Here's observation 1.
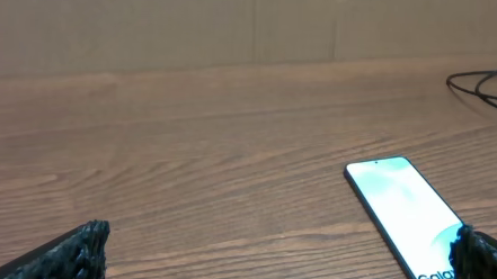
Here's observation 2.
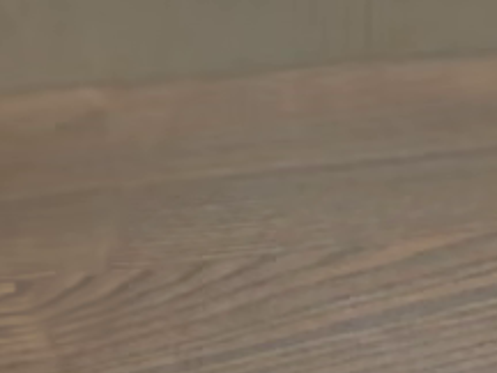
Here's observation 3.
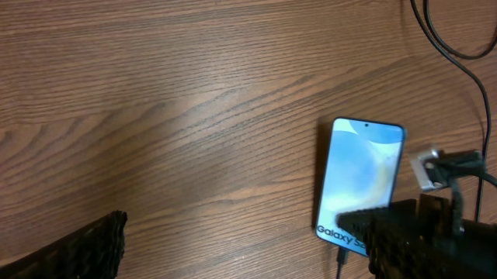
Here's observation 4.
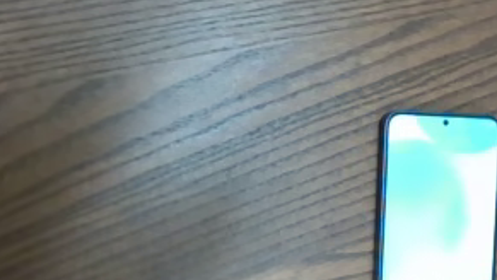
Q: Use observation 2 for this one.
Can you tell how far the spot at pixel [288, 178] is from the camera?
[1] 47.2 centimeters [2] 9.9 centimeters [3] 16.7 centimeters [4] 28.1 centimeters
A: 1
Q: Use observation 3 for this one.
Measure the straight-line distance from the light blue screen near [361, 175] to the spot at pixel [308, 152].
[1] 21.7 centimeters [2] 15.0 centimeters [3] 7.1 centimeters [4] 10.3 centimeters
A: 3
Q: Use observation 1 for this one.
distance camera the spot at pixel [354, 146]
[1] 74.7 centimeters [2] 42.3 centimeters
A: 2
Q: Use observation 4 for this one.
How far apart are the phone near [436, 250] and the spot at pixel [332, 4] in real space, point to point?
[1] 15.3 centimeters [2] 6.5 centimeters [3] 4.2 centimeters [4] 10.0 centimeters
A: 1
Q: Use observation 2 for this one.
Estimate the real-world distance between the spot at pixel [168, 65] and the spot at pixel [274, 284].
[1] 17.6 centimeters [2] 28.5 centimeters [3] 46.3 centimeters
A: 2
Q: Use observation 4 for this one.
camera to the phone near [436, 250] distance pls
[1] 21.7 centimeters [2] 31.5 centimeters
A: 2
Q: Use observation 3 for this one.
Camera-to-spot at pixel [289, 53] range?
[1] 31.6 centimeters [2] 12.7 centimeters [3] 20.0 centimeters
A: 1
